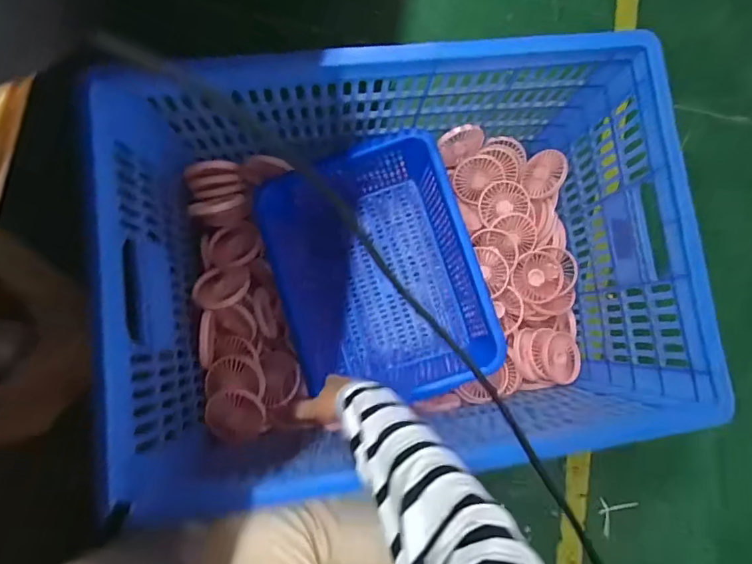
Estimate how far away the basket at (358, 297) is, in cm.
73.8
